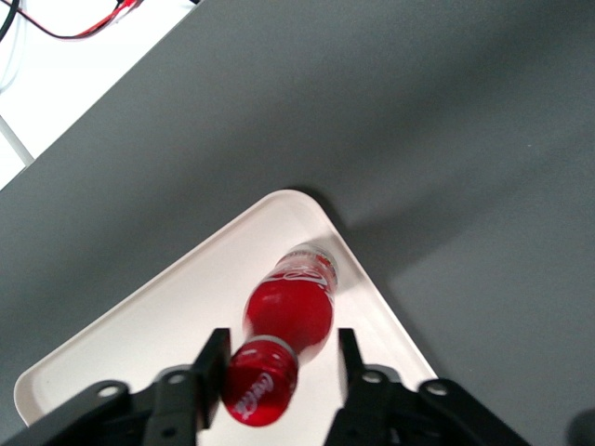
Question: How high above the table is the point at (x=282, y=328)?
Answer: 150 mm

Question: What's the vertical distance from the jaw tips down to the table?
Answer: 152 mm

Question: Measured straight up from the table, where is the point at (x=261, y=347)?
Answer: 175 mm

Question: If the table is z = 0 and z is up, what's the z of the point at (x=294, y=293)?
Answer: 130 mm

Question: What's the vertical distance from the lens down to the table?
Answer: 298 mm

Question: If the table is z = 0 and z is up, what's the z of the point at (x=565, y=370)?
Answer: 0 mm

